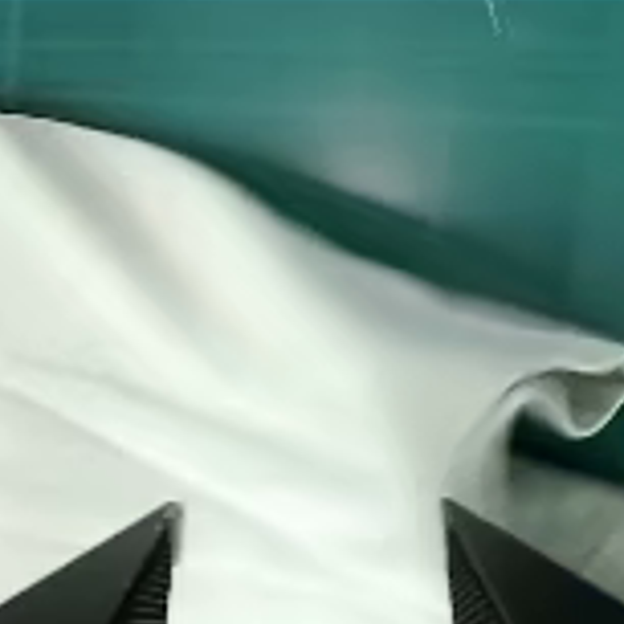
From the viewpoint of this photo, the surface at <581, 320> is 28.8 cm away.
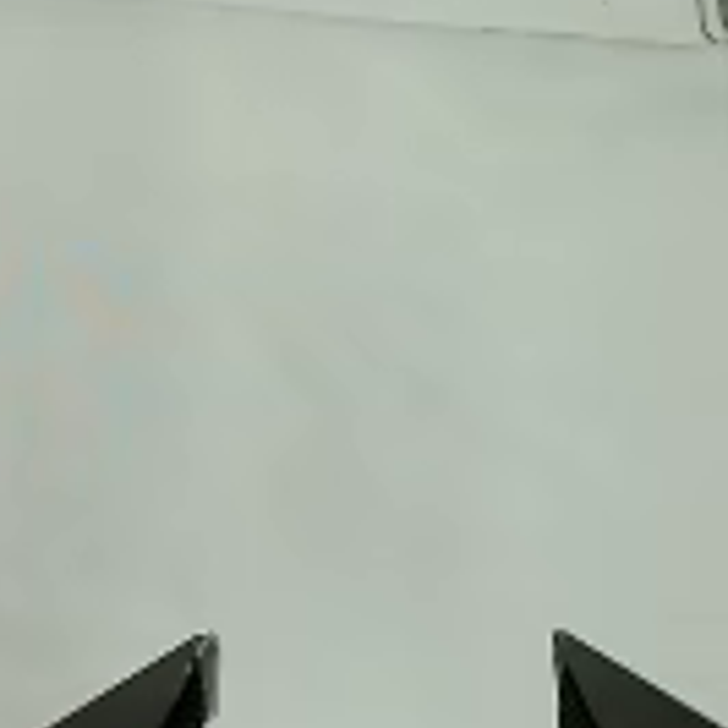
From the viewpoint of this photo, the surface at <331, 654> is 37.0 cm away.
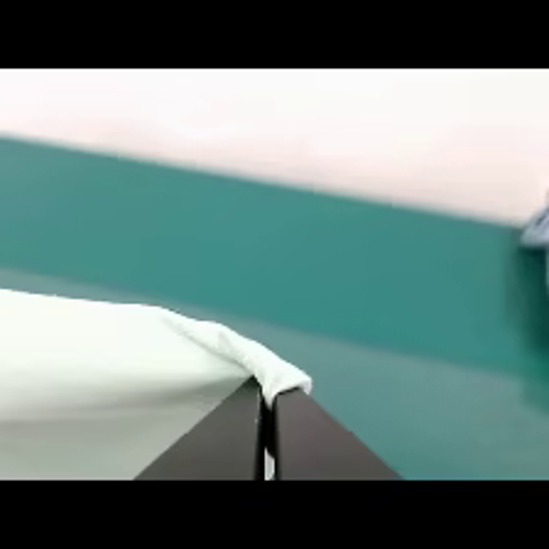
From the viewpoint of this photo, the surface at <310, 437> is 12.2 cm away.
